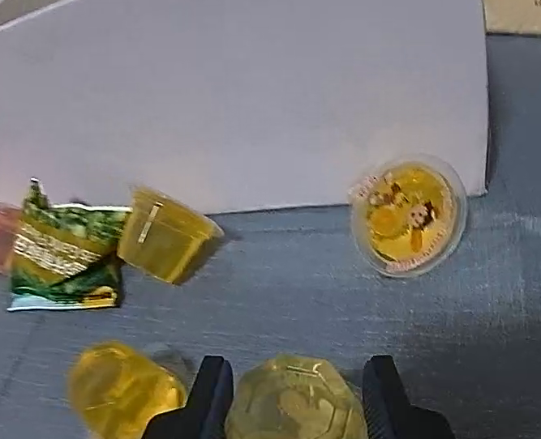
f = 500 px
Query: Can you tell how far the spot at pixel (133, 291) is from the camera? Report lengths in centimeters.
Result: 21.9 centimeters
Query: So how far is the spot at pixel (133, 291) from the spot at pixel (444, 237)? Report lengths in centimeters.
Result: 13.6 centimeters
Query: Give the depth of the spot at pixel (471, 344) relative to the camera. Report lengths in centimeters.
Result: 15.8 centimeters
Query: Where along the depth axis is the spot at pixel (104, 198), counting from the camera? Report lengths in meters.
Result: 0.248 meters
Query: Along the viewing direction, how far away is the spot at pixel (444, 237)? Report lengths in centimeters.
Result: 18.0 centimeters
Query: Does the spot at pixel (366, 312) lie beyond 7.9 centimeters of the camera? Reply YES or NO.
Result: YES
